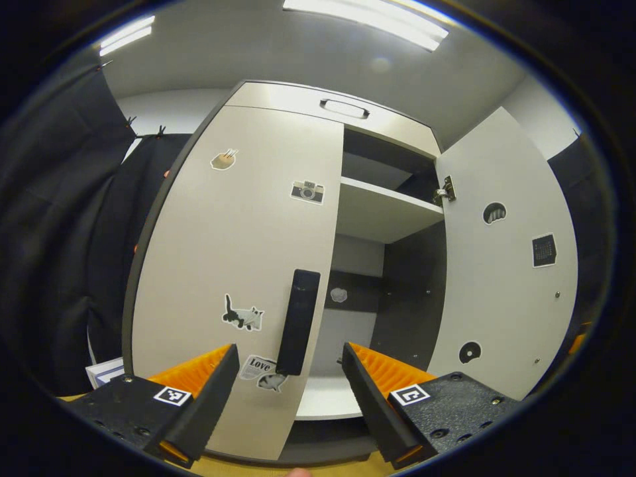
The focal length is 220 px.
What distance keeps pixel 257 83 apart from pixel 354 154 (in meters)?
0.34

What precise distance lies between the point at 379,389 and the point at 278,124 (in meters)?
0.44

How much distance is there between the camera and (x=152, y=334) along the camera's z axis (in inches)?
7.63

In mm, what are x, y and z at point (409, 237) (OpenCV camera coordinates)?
(236, -3, 508)

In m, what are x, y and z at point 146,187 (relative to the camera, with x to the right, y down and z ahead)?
(-0.778, -0.277, 0.710)

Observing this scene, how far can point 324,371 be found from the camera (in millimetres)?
514

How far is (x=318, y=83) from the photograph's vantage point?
1539 millimetres

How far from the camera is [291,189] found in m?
0.30

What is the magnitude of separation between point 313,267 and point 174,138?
45.54 inches

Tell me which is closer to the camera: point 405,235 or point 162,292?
point 162,292

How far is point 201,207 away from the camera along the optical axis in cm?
26.4

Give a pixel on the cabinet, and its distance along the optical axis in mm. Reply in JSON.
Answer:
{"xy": [333, 109], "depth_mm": 400}

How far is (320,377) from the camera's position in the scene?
1.646ft

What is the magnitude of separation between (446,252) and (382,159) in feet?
0.96

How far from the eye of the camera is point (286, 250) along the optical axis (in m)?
0.27

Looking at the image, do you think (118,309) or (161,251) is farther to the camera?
(118,309)

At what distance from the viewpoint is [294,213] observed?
29.3 centimetres

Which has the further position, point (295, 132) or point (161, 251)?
point (295, 132)

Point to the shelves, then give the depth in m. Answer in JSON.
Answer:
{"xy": [383, 208], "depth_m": 0.395}
